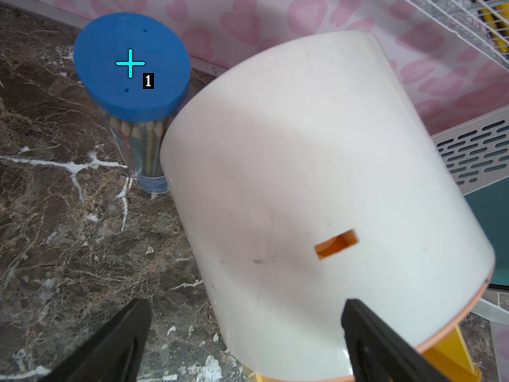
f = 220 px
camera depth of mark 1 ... 13.8 cm
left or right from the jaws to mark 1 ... left
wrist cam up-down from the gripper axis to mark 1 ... 9.1 cm up
